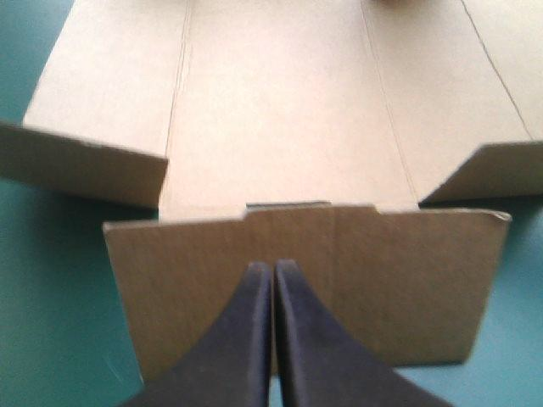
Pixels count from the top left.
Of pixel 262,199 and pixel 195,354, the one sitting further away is pixel 262,199.
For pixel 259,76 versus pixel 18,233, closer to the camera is pixel 18,233.
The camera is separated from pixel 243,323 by 0.084 m.
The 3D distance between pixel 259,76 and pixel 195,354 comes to 0.327 m.
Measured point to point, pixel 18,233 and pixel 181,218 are 0.108 m apart.
